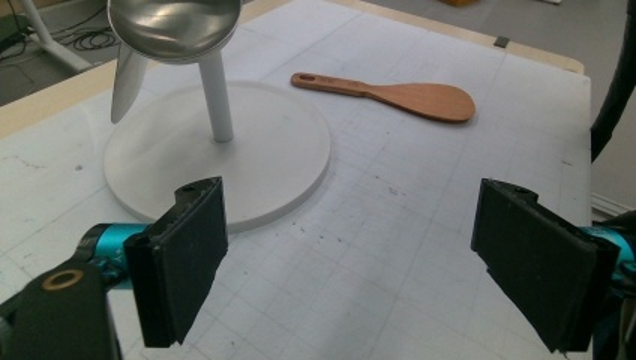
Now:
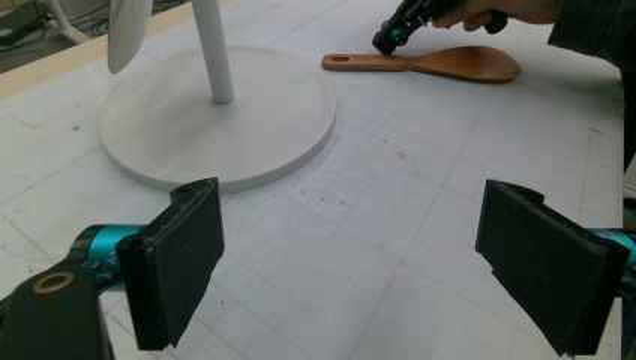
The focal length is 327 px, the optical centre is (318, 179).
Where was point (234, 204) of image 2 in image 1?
[239, 244]
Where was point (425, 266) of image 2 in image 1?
[418, 300]
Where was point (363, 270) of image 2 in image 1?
[362, 306]
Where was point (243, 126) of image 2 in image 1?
[244, 165]
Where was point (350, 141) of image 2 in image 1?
[344, 178]
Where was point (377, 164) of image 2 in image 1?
[370, 200]
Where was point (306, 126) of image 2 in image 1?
[304, 164]
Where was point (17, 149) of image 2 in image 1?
[22, 190]
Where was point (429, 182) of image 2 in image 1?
[419, 217]
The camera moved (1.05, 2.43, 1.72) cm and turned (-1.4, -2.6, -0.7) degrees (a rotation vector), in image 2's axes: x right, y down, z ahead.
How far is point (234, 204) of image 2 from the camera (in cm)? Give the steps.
Same point in image 1: (239, 244)
Lens distortion: small
Corrected for the turn = (239, 244) rotated by (1.4, 2.6, 0.7) degrees = (254, 234)
Parallax in y = 234 − 204 = 30 px
Pixels from centre = 234 − 179 = 55 px
Depth = (focal length × move down − pixels from centre × move ahead) / parallax = (327 × 2.43 − 55 × 1.72) / 30 = (794.61 − 94.6) / 30 = 700.01 / 30 = 23.3 cm
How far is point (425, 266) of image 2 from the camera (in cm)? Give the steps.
Same point in image 1: (418, 300)
Lens distortion: small
Corrected for the turn = (418, 300) rotated by (1.4, 2.6, 0.7) degrees = (432, 294)
Parallax in y = 294 − 266 = 28 px
Pixels from centre = 294 − 179 = 115 px
Depth = (focal length × move down − pixels from centre × move ahead) / parallax = (327 × 2.43 − 115 × 1.72) / 28 = (794.61 − 197.8) / 28 = 596.81 / 28 = 21.3 cm
